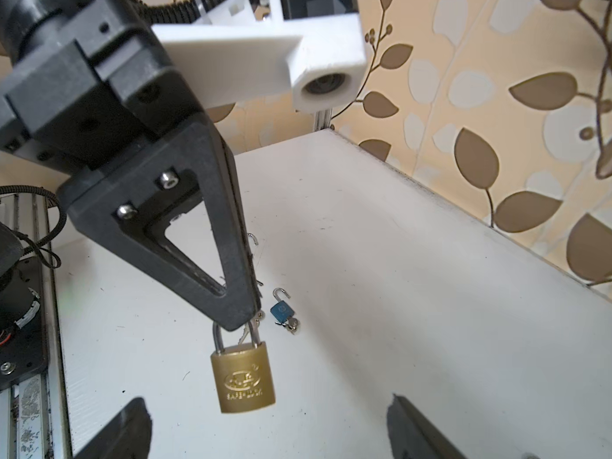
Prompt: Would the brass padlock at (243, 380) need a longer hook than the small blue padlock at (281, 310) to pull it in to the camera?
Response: No

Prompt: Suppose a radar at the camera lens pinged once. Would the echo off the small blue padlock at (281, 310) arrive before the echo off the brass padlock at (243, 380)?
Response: No

